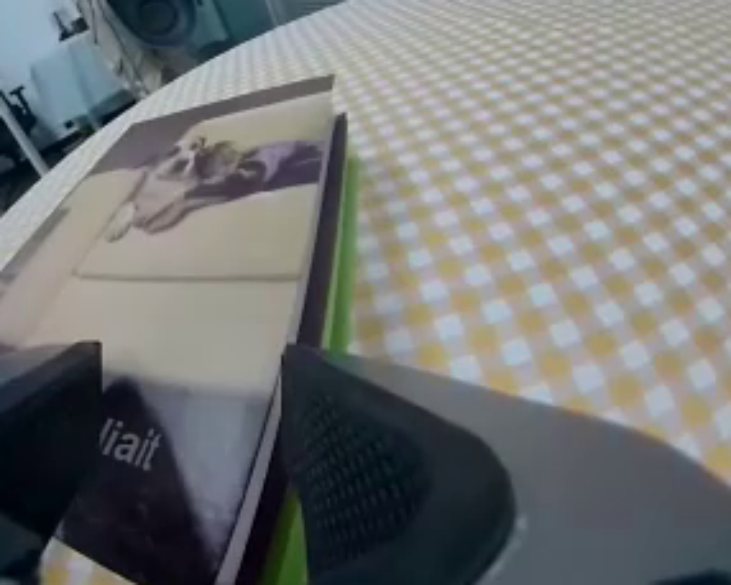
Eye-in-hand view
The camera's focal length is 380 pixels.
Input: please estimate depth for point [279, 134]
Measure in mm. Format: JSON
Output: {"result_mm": 171}
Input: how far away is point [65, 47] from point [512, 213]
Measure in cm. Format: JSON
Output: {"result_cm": 239}
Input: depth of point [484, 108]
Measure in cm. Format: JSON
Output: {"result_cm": 27}
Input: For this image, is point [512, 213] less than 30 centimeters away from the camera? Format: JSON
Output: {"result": true}
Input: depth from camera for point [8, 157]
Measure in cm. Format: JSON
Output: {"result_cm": 164}
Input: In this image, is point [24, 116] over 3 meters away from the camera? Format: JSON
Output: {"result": false}
